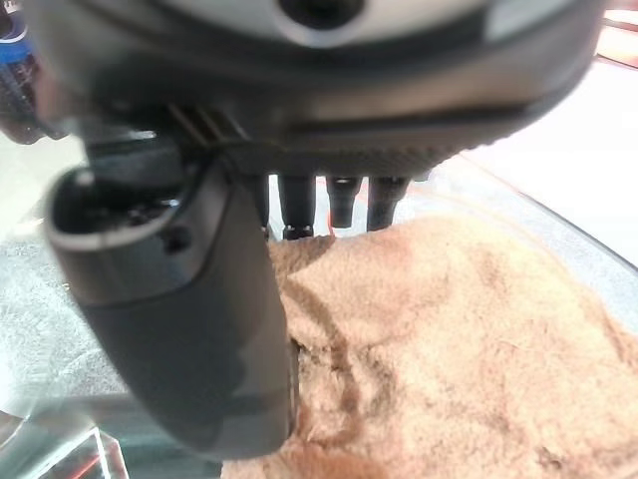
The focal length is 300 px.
<question>How far from the camera would you say the spot at (x=272, y=329) is? Give it in m. Digits only.</question>
<answer>0.073</answer>
<question>How far from the camera would you say the spot at (x=300, y=429) is? Give it in m. Digits only.</question>
<answer>0.103</answer>
<question>How far from the camera would you say the spot at (x=69, y=96) is? Give it in m. Digits only.</question>
<answer>0.047</answer>
<question>How far from the camera would you say the spot at (x=77, y=24) is? Give it in m. Digits only.</question>
<answer>0.039</answer>
<question>How far from the camera would you say the spot at (x=382, y=454) is? Give it in m. Digits only.</question>
<answer>0.097</answer>
<question>How far from the camera would you say the spot at (x=270, y=282) is? Give it in m. Digits only.</question>
<answer>0.071</answer>
